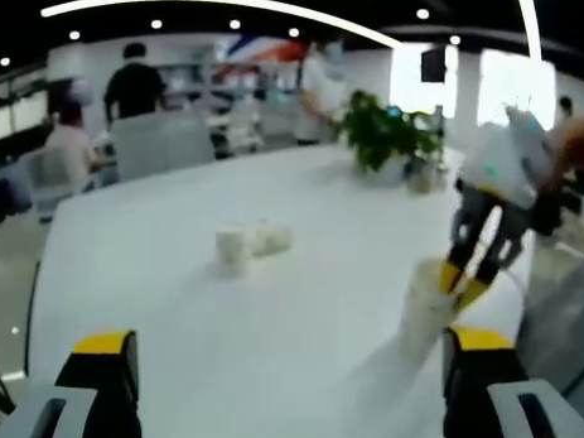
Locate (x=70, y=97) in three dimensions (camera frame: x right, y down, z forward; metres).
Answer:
(-2.211, -1.218, 1.794)

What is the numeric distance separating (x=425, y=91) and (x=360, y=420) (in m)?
6.460

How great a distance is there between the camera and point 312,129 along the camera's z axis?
164.1cm

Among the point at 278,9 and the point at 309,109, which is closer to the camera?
the point at 309,109

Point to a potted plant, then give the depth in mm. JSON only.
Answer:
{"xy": [382, 136], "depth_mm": 794}

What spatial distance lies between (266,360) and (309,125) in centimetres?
154.9

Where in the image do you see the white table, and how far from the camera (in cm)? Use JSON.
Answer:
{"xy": [231, 337], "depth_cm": 32.9}

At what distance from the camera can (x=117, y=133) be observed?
0.887 meters

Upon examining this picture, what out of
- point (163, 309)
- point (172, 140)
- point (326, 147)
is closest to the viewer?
point (163, 309)

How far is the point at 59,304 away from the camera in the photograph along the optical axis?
1.071 feet

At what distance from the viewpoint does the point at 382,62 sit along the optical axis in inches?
217.67

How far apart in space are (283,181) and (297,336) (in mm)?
650

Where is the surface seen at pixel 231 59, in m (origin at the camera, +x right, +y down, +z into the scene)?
(-1.232, -3.302, 4.797)

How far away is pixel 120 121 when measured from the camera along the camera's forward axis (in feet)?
2.903

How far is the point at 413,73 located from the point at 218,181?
6.146 m

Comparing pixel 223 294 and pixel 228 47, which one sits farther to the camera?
pixel 228 47

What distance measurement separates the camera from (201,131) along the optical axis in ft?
3.682

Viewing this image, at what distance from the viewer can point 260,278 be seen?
1.468 ft

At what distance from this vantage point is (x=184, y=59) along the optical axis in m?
4.210
